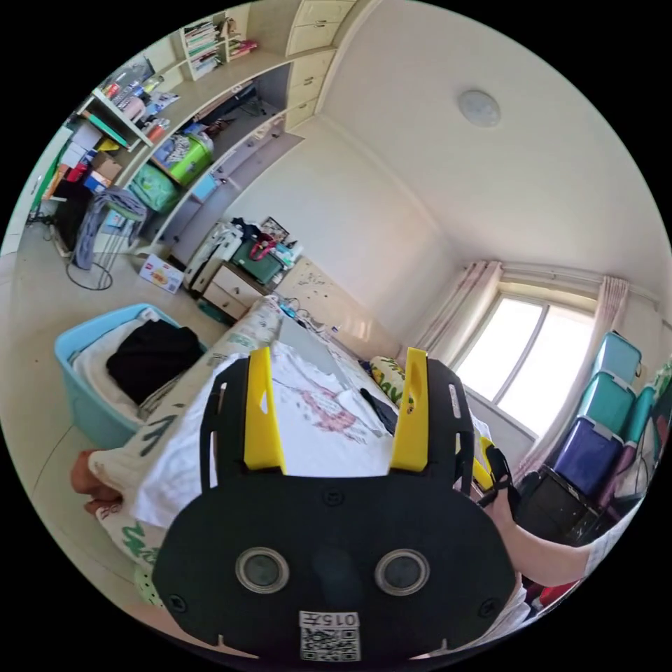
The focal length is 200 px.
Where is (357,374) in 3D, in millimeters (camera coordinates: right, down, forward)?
(172, 292, 1703)

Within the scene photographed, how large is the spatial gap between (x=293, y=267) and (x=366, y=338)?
150.8 centimetres

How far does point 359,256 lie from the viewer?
2684 millimetres

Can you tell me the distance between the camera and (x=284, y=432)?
341 millimetres

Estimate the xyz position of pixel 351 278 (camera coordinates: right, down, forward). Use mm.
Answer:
(192, -906, 2747)

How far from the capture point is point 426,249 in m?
2.94

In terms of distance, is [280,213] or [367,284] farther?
[367,284]

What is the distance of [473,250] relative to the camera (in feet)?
8.75

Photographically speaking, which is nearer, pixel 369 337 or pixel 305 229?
pixel 305 229

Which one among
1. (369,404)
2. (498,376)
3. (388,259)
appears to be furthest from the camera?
(388,259)

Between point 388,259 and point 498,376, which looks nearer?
point 498,376

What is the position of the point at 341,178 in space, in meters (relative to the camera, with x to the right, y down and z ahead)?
(0.049, -2.355, 2.248)

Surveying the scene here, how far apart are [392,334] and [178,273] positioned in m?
3.07

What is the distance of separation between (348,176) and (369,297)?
187.8cm

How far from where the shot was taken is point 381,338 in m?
3.13

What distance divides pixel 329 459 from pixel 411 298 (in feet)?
10.49

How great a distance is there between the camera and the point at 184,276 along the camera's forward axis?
162.8 centimetres

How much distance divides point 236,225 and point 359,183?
187.3 cm

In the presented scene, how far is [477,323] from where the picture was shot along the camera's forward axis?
96.40 inches

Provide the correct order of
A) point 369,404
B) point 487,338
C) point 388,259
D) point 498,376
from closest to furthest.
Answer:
point 369,404, point 498,376, point 487,338, point 388,259

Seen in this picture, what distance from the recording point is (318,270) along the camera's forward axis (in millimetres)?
2557

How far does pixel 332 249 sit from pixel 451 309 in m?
1.99

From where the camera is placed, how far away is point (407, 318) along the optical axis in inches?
126.60
